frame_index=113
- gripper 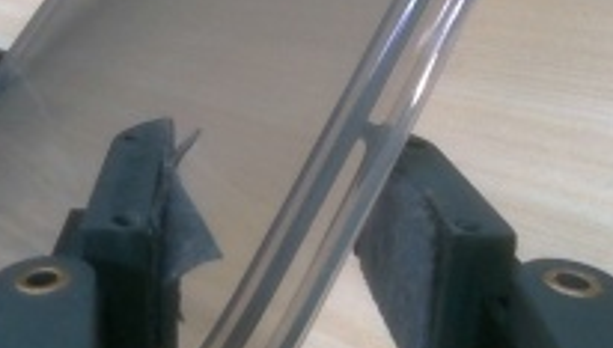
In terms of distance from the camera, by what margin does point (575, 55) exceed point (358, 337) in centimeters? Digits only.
3.3
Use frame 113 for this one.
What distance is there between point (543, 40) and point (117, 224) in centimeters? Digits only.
18.5
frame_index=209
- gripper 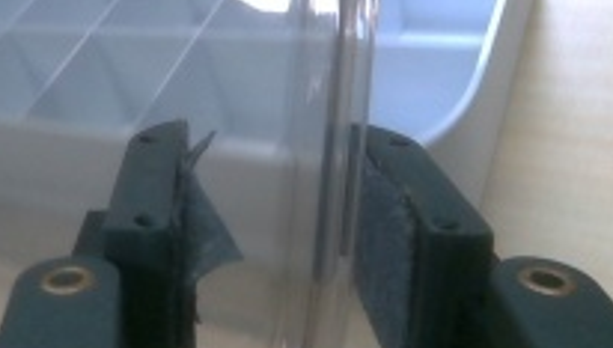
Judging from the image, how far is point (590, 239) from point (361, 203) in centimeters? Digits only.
16.6
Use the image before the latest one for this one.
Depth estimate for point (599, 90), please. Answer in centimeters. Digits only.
20.5
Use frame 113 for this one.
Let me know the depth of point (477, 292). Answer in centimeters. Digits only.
8.2
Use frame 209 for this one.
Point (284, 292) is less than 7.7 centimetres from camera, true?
Nope
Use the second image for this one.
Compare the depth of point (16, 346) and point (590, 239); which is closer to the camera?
point (16, 346)
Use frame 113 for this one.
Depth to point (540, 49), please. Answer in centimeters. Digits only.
22.3
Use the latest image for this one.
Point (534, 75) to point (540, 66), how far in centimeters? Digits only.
0.6
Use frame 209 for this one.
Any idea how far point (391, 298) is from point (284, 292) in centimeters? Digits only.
2.6
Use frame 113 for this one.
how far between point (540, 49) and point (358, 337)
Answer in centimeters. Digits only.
11.3
